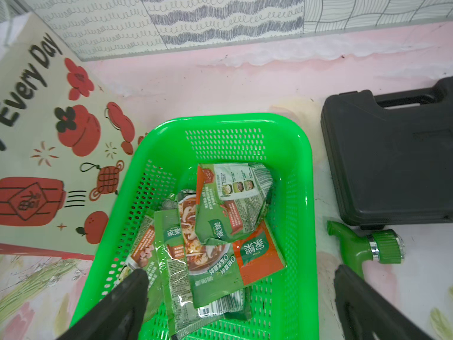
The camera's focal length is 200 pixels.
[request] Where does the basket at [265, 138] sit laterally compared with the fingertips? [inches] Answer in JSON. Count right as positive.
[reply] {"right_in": 1.6}
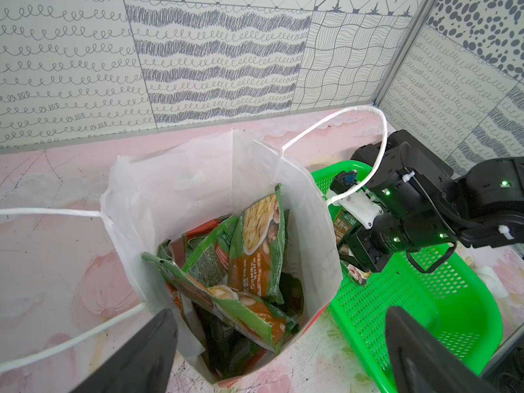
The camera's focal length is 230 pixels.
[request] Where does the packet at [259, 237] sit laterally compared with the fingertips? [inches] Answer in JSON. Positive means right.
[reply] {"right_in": -1.1}
